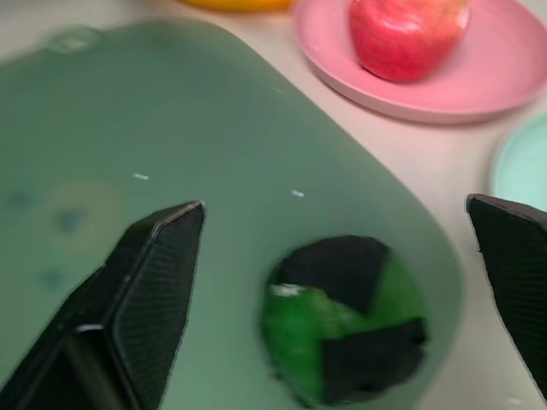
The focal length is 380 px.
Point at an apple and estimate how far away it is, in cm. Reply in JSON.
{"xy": [408, 14], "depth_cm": 22.6}
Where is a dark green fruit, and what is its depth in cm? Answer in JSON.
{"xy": [342, 319], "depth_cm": 12.4}
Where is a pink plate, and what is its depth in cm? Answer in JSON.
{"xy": [504, 57], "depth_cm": 28.3}
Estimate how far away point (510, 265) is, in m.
0.080
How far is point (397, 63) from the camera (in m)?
0.249
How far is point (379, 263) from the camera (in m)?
0.138
